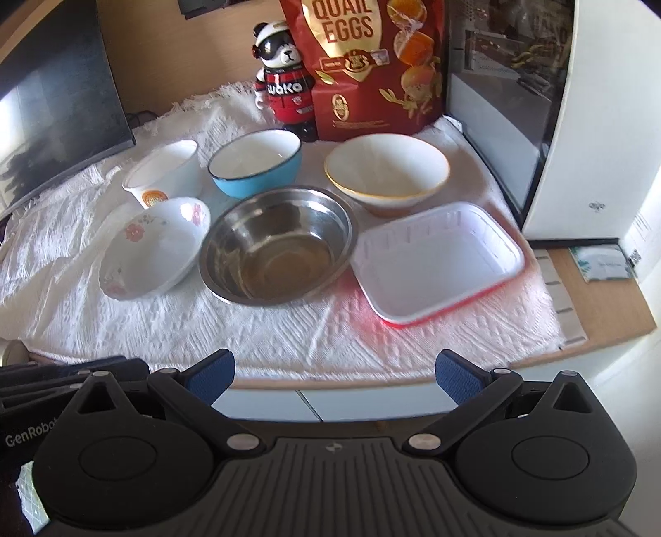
the panda figurine @ (285, 95) vs the white computer case @ (578, 124) closest: The white computer case
viewer distance to the blue bowl @ (256, 163): 45.3 cm
the spot at pixel (147, 143) distance from lens: 53.8 cm
the floral bowl @ (153, 248) z distance from camera: 40.9 cm
closer: the spot at pixel (483, 196) or the spot at pixel (543, 162): The spot at pixel (543, 162)
